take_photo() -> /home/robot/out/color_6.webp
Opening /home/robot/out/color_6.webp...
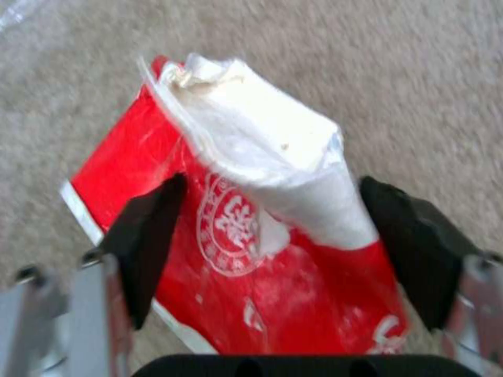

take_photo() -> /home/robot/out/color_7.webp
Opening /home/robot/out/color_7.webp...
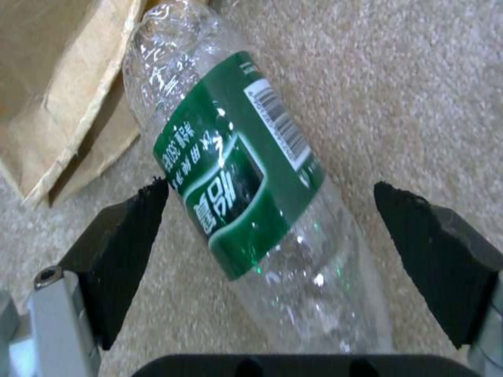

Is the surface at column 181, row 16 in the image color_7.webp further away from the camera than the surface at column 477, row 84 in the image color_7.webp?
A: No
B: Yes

A

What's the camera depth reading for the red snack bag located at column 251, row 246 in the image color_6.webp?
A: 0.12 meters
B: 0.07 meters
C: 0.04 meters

A

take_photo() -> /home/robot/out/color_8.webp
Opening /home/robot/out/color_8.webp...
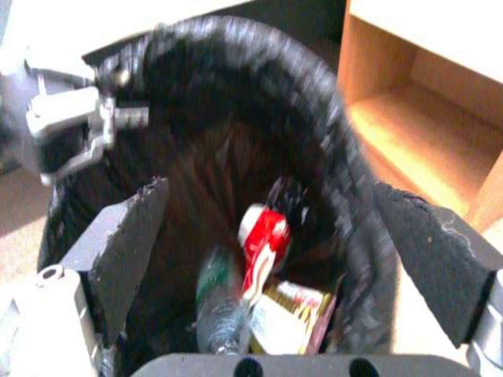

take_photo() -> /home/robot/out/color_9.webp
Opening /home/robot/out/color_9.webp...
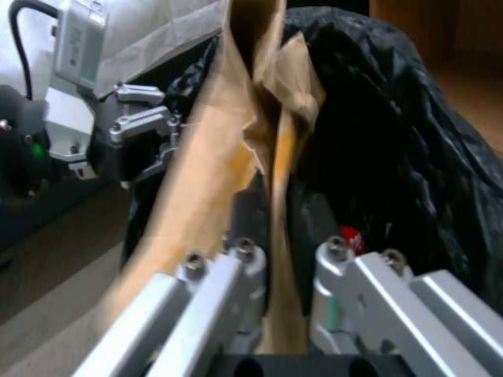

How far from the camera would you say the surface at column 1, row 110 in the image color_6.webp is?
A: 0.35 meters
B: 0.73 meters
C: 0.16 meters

C

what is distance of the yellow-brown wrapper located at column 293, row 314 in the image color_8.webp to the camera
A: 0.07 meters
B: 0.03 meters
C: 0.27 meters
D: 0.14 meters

C

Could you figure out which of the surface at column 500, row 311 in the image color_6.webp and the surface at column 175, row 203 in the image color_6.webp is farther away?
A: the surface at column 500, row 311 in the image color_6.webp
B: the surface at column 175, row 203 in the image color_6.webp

B

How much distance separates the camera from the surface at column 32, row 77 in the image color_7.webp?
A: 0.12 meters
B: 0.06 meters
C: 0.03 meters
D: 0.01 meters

A

